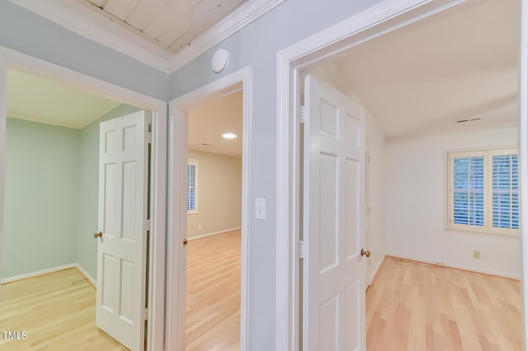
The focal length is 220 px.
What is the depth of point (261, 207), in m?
1.206
